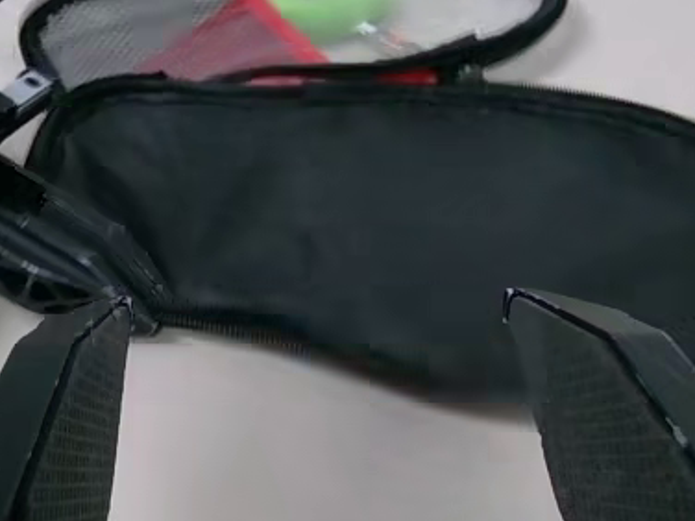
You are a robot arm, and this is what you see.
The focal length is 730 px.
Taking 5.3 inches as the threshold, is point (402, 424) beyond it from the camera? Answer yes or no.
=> Yes.
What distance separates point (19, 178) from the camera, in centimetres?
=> That's 23.1 centimetres.
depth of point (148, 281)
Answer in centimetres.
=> Approximately 22.7 centimetres.
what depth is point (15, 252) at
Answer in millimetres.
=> The camera is 220 millimetres from point (15, 252).
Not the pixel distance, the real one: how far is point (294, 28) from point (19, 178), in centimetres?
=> Close to 17.7 centimetres.
